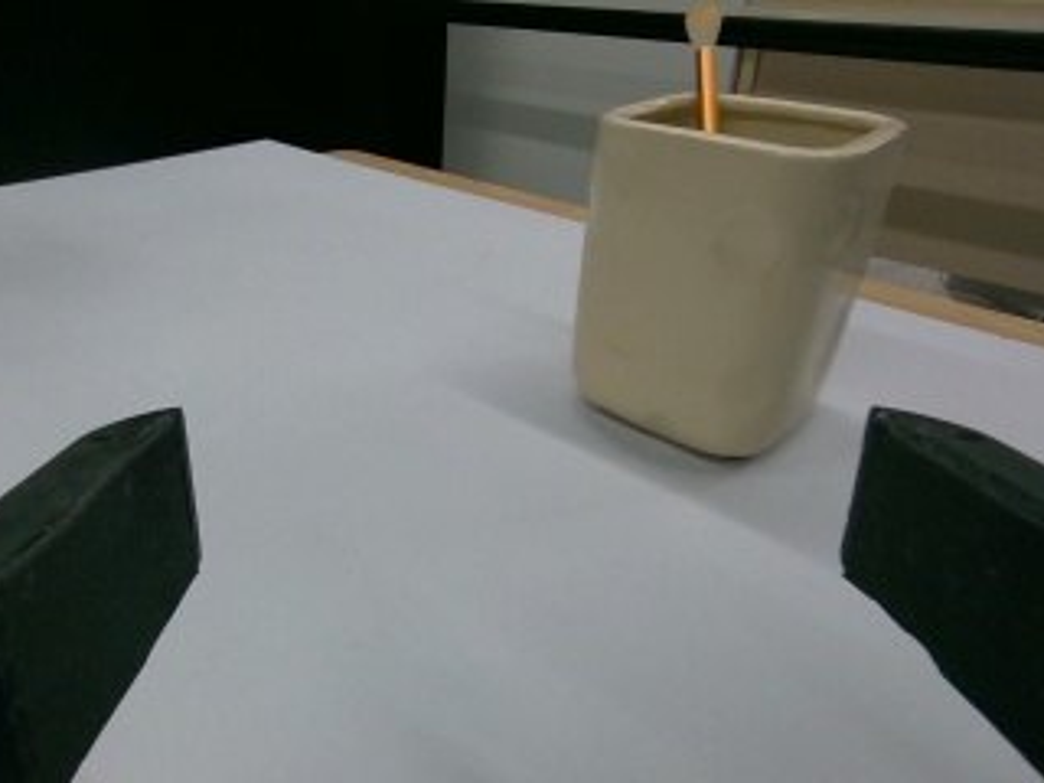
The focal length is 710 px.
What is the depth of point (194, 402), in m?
0.277
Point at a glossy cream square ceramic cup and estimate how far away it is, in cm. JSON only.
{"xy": [735, 213], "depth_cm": 20.3}
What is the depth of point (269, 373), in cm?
29.6
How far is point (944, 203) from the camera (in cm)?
120.7
